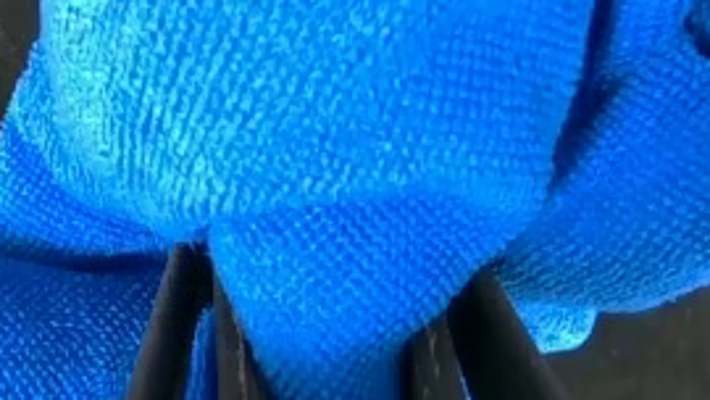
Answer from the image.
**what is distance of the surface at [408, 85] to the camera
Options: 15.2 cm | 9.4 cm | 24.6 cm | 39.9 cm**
9.4 cm

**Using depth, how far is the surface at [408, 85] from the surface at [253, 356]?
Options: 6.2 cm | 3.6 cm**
3.6 cm

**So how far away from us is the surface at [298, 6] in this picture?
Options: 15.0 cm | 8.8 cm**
8.8 cm

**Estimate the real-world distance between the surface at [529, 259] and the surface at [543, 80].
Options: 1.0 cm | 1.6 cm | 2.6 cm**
2.6 cm

